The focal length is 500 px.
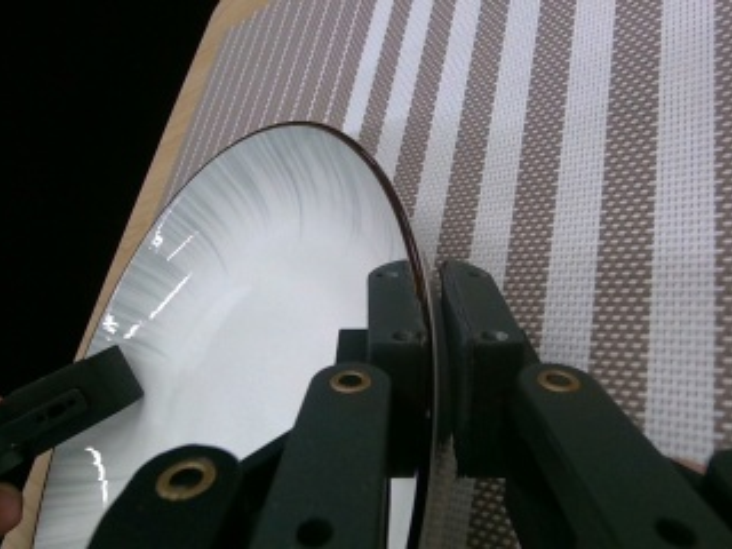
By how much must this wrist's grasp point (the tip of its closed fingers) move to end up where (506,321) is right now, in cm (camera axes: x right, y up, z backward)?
(1.0, -0.1, 3.2)

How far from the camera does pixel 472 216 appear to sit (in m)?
0.14

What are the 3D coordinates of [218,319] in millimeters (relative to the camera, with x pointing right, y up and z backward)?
(-59, -18, -202)

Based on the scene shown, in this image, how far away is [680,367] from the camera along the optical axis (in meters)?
0.09

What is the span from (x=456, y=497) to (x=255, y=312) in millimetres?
114

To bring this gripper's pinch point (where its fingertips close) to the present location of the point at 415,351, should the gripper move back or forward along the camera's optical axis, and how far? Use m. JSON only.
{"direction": "back", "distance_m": 0.035}

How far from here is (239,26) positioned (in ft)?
1.05

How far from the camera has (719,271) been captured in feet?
0.30

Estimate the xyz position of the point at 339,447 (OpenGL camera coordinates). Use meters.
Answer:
(-0.003, -0.021, -0.060)

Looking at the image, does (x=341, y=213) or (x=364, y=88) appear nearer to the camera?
(x=341, y=213)

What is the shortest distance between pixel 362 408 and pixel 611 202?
0.266 ft

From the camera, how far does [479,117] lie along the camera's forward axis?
5.91 inches

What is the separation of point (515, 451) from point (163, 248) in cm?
17.3

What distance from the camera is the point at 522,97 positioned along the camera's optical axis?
14.2 centimetres

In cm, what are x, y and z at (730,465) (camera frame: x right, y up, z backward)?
(4.2, -2.2, -5.5)

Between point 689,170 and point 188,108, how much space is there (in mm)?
302

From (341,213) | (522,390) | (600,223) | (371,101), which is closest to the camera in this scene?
(522,390)

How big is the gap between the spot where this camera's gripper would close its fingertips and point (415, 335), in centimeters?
3.3

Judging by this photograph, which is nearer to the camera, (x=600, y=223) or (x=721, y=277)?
(x=721, y=277)

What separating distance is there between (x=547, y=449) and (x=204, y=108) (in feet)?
0.99

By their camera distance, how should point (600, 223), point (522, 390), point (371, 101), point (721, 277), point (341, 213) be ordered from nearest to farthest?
point (522, 390)
point (721, 277)
point (600, 223)
point (341, 213)
point (371, 101)

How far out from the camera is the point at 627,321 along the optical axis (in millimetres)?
101

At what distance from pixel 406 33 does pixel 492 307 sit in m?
0.15

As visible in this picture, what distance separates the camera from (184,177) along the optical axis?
287mm

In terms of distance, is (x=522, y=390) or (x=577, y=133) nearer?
(x=522, y=390)

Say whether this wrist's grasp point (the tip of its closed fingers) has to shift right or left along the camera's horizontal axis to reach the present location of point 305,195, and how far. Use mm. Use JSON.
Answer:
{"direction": "left", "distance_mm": 35}

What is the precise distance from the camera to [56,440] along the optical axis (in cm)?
17.5
